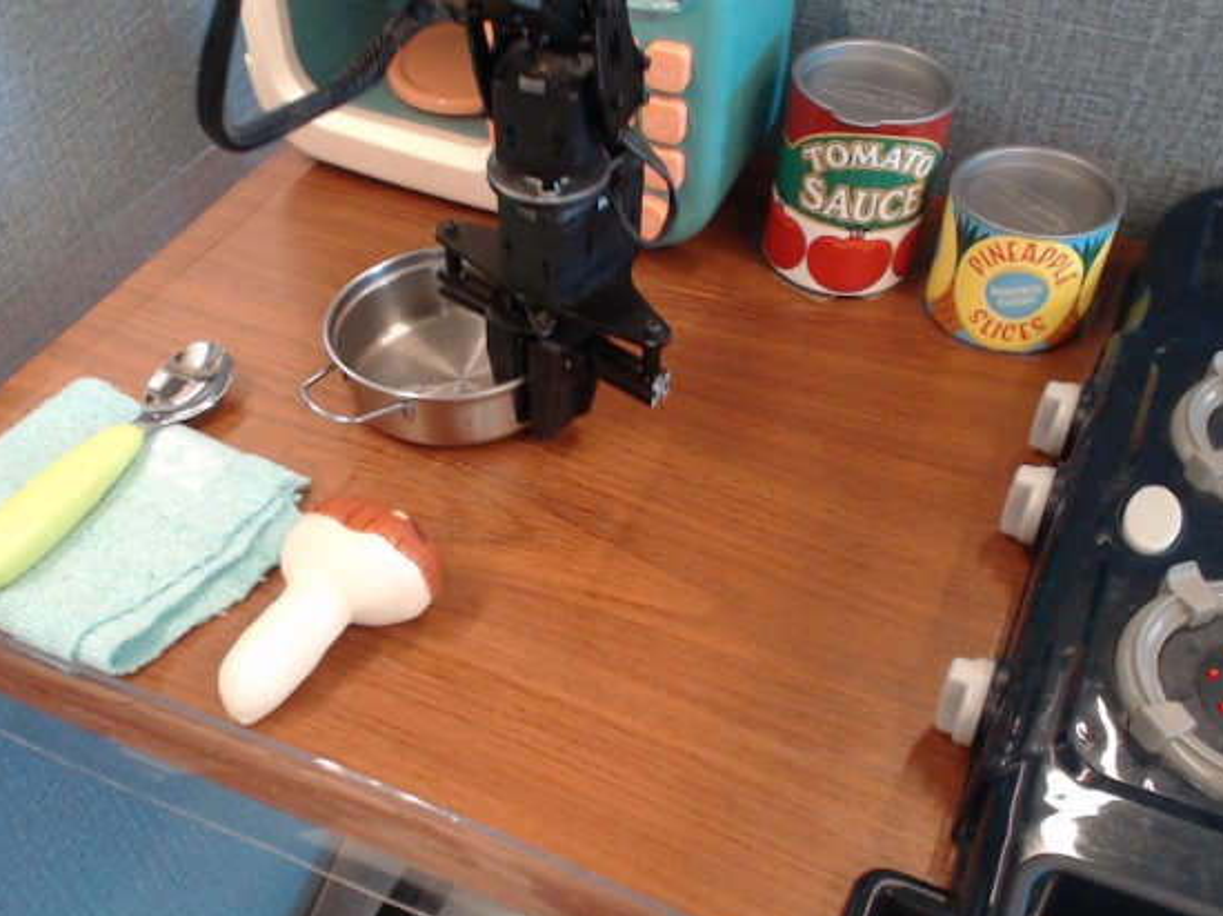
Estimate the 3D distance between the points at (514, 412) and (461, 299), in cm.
4.7
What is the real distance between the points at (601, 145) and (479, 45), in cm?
5.3
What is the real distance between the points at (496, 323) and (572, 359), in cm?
3.3
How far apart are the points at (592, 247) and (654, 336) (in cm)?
3.9
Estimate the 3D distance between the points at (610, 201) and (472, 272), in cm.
7.2
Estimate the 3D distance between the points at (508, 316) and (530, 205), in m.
0.061
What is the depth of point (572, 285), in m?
0.461
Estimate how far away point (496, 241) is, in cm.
48.6
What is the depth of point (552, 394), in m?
0.487
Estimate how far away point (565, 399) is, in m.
0.486
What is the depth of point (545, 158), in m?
0.426
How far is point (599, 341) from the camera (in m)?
0.477
